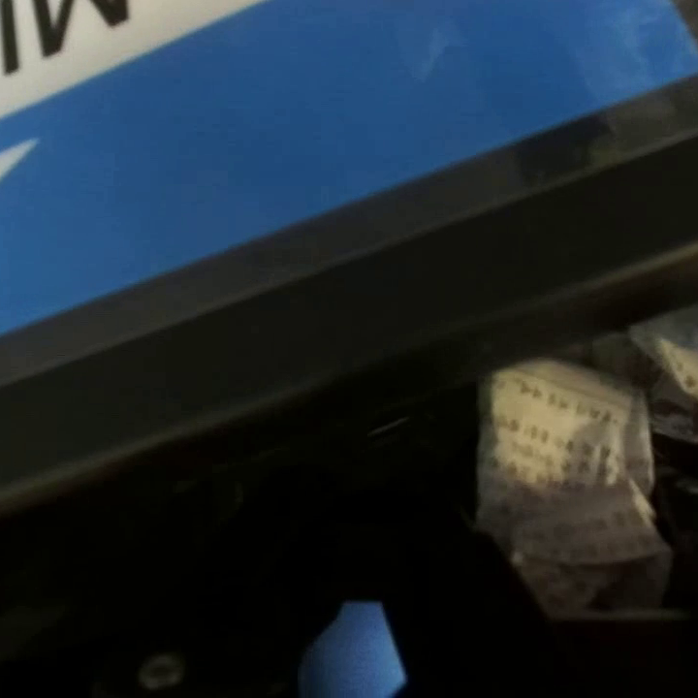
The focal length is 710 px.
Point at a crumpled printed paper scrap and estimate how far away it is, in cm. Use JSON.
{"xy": [572, 456], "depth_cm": 11.5}
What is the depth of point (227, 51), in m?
0.107
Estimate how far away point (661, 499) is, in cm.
11.5
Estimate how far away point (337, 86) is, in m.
0.100
